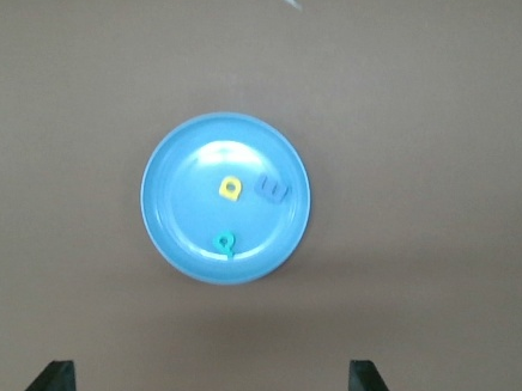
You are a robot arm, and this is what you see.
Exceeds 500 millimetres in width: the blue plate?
No

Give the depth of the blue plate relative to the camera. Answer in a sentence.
The image puts the blue plate at a depth of 550 millimetres.

